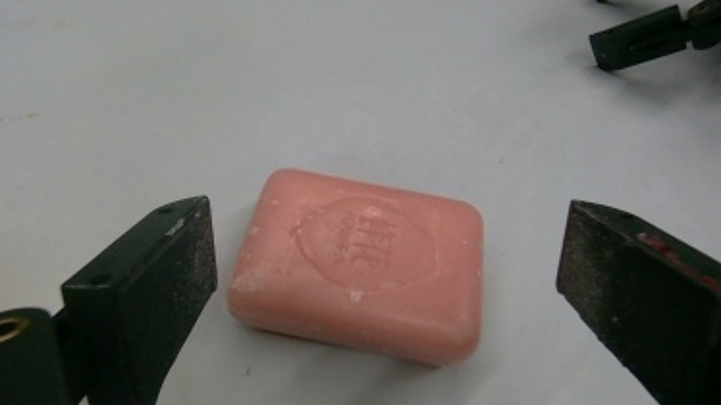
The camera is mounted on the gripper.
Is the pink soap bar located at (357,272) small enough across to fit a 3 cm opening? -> no
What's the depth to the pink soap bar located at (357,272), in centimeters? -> Depth: 12.6 cm.
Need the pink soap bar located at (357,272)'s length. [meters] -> around 0.074 m
